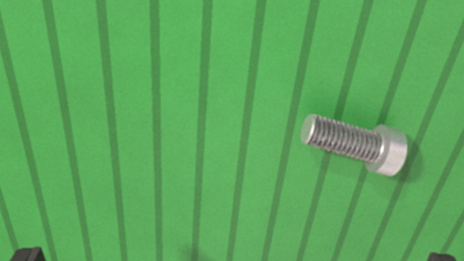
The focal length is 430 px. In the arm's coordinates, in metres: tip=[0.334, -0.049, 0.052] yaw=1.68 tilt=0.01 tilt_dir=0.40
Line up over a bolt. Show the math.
Bolt: pixel (358, 143)
Going straight down, the gripper lands at: (238, 160)
Error right in the picture ≈ 0.036 m
Error up in the picture ≈ 0.017 m
Picture right, in the arm's axes = (cos(yaw), sin(yaw)) = (cos(1.68), sin(1.68)) = (-0.109, 0.994)
Picture up, in the arm's axes = (-sin(yaw), cos(yaw)) = (-0.994, -0.109)
Move = error right × picture right + error up × picture up = 0.036 × (-0.109, 0.994) + 0.017 × (-0.994, -0.109) = (-0.021, 0.034) m
Goal = tip + move = (0.334, -0.049) + (-0.021, 0.034) = (0.313, -0.015) m
Distance to move = √((-0.021)² + 0.034²) = 0.040 m
Already lined up (within 0.02 m)? 0.040 ≥ 0.02, so no
